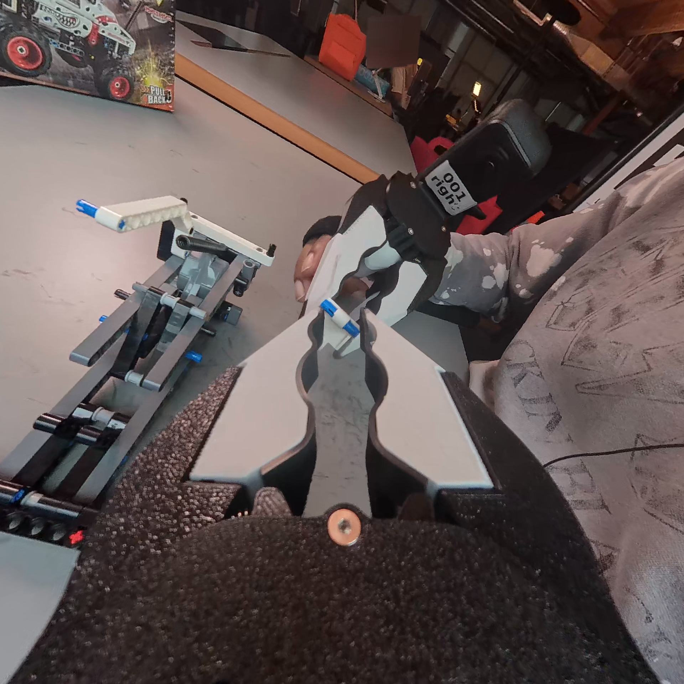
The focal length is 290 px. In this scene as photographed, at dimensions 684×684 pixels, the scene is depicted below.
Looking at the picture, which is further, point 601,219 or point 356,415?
point 601,219

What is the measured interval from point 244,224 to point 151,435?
25.7 centimetres

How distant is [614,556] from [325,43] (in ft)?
9.842

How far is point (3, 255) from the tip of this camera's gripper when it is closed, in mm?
228

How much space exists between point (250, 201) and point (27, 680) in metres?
0.411

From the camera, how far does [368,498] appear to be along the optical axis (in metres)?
0.194

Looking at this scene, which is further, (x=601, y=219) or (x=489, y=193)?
(x=601, y=219)

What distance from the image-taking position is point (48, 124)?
0.958 feet

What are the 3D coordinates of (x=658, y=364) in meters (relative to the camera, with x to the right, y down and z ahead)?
(0.218, 0.016, 0.197)

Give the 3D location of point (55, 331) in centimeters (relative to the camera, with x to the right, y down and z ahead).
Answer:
(-17.3, -0.6, 17.3)

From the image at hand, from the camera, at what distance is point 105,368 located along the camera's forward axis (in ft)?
0.516

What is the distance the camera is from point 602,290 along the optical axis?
0.251 meters

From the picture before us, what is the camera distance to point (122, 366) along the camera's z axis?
0.523ft

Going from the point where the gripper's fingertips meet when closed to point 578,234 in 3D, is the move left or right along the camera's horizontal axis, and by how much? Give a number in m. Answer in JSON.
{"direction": "right", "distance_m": 0.258}

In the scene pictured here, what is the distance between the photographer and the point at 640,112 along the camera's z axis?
168.84 inches

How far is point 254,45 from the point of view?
0.989 metres

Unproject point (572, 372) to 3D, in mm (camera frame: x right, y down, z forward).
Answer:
(195, 25, 243)

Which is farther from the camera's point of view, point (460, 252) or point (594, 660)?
point (460, 252)

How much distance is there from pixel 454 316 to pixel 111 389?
377mm

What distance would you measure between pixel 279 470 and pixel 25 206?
304 mm

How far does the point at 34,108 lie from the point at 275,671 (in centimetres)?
49.4

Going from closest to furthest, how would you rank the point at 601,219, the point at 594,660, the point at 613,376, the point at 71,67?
1. the point at 594,660
2. the point at 613,376
3. the point at 601,219
4. the point at 71,67

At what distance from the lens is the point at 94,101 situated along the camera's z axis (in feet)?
1.177

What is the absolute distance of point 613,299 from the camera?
240 millimetres

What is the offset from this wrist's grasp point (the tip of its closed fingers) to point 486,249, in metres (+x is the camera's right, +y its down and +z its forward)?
(0.179, -0.100, 0.203)

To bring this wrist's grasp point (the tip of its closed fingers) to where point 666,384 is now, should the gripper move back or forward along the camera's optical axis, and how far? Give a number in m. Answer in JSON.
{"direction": "forward", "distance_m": 0.038}

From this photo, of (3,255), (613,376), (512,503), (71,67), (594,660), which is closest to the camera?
(594,660)
